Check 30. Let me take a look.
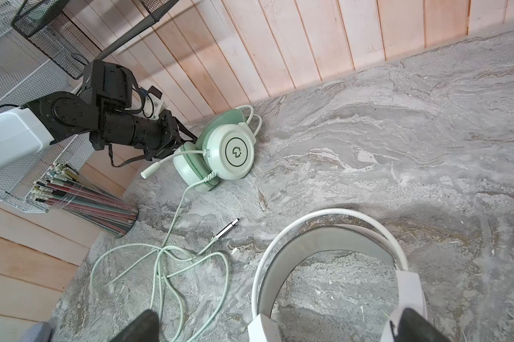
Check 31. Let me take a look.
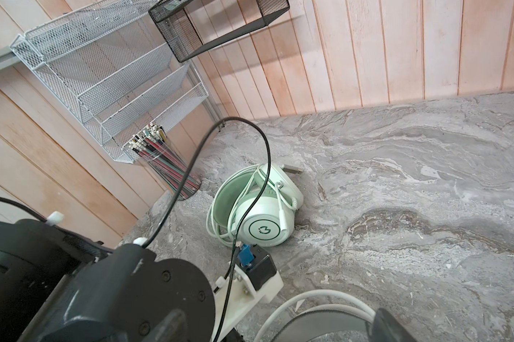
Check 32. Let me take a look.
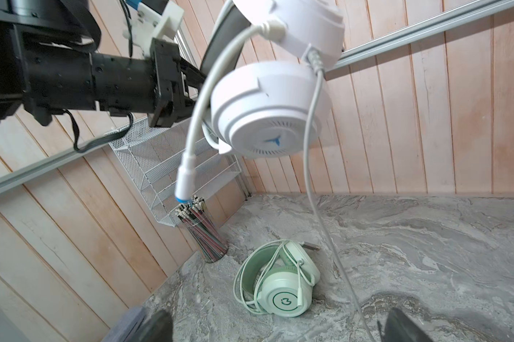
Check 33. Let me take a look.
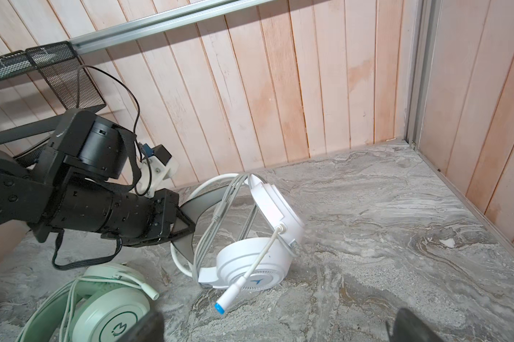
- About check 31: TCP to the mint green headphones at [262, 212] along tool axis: 25.2 cm.
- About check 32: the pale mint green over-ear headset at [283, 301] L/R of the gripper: Right.
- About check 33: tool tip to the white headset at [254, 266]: 19.0 cm.
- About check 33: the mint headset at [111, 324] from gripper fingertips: 37.7 cm.
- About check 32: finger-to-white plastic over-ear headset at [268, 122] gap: 11.9 cm.
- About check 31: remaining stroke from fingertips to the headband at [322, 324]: 13.2 cm.
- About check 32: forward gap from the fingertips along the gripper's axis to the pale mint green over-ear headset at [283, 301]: 26.0 cm.
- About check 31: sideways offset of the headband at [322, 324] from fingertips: 5.8 cm right.
